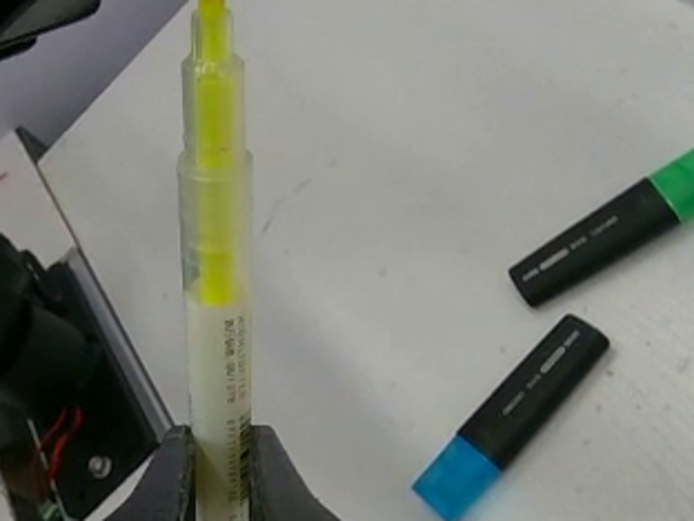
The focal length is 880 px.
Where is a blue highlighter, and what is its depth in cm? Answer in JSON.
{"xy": [550, 375], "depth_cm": 37.3}
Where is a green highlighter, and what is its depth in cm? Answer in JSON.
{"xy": [677, 192], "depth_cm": 37.2}
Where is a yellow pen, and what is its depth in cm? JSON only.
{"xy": [212, 170], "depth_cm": 10.8}
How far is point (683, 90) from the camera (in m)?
0.409
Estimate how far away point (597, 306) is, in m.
0.388
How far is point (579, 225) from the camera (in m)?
0.395
